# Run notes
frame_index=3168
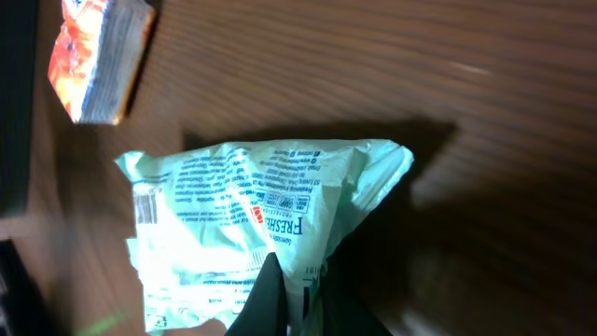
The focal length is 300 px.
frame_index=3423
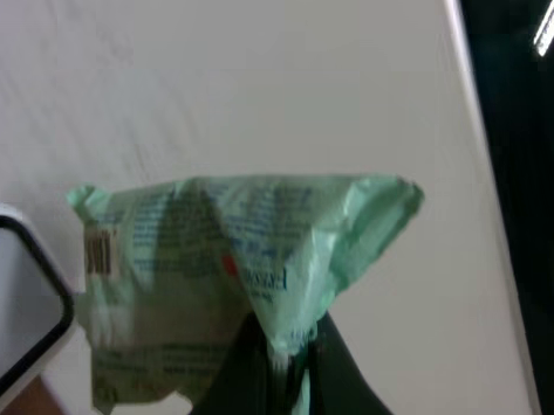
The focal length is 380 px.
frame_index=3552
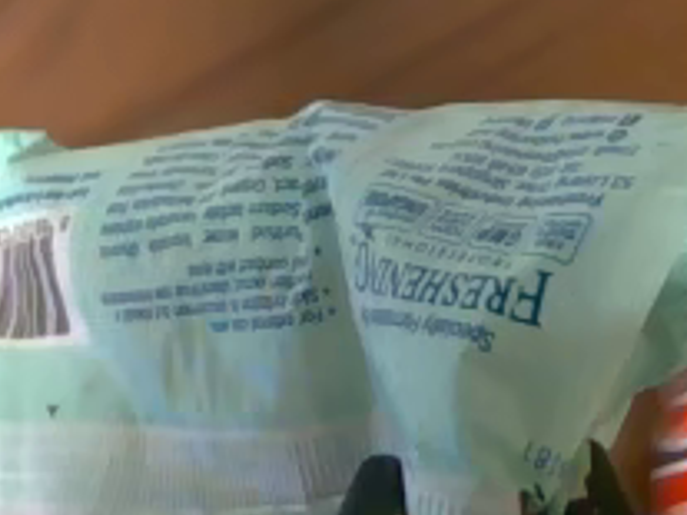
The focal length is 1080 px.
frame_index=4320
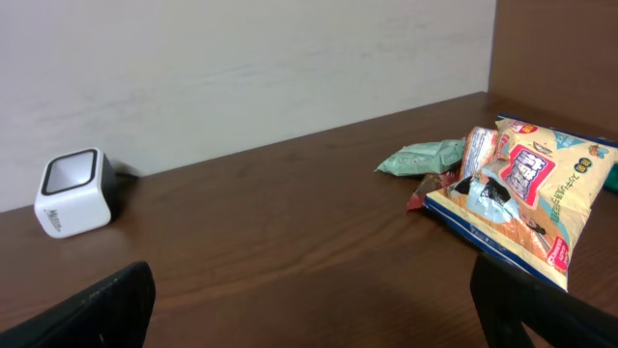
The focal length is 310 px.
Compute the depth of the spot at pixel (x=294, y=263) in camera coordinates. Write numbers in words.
thirty-four centimetres
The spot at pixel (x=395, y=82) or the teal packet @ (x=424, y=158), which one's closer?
the teal packet @ (x=424, y=158)
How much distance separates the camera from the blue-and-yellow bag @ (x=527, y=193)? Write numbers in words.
thirty-two centimetres
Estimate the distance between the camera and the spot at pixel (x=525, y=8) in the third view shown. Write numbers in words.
twenty-nine centimetres
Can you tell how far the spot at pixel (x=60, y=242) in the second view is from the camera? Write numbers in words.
twenty-three centimetres
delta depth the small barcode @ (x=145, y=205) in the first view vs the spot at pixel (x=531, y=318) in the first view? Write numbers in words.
five centimetres
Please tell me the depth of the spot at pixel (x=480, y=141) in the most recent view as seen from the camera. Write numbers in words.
thirty-four centimetres
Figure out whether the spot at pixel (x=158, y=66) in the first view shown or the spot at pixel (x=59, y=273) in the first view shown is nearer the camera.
the spot at pixel (x=158, y=66) in the first view shown
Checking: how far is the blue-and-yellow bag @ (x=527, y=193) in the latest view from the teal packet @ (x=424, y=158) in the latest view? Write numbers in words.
thirteen centimetres
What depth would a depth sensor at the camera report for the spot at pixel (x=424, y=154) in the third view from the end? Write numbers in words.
twenty-four centimetres
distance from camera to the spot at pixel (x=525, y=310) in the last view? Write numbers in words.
seven centimetres
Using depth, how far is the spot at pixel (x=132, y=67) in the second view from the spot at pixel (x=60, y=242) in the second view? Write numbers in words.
twelve centimetres
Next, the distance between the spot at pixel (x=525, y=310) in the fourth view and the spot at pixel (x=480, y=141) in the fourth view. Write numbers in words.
thirty-one centimetres
